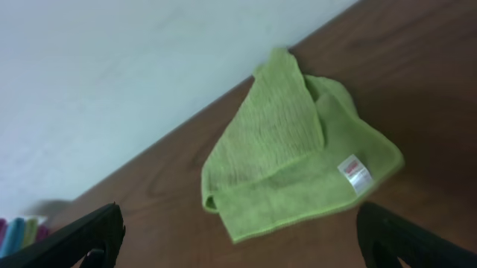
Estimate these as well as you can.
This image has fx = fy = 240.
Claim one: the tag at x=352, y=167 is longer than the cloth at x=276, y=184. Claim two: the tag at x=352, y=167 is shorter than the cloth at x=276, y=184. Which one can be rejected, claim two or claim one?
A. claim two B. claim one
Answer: B
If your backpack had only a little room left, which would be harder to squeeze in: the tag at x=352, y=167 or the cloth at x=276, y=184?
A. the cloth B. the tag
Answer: A
